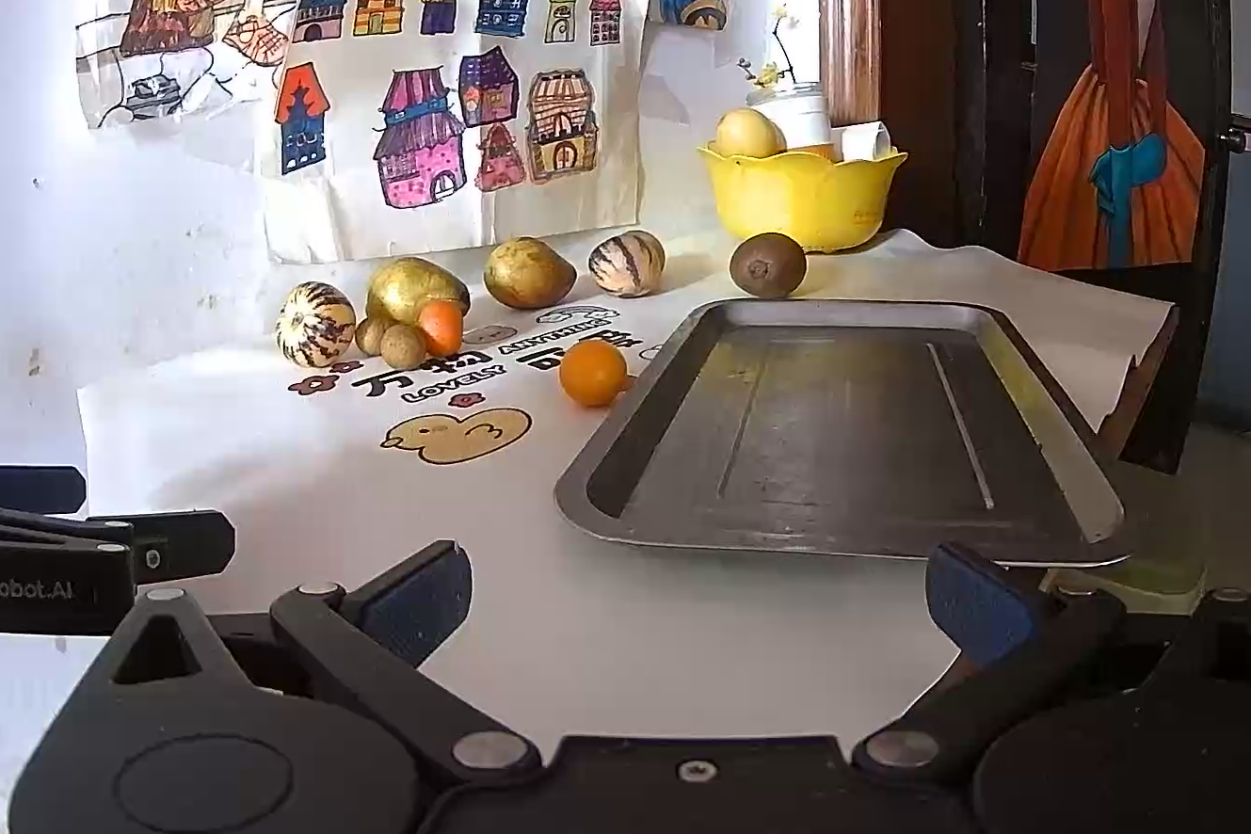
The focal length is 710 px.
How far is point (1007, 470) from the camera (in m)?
0.265
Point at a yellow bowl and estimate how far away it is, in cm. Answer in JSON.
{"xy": [828, 206], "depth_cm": 61.9}
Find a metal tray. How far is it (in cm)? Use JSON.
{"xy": [808, 424], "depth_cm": 31.8}
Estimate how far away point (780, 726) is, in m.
0.161
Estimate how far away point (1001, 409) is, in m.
0.320
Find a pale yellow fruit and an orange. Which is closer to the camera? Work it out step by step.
Pale yellow fruit: pixel (745, 135), depth ~ 59.8 cm
Orange: pixel (593, 372), depth ~ 33.3 cm
Depths: 33.3 < 59.8
Answer: orange
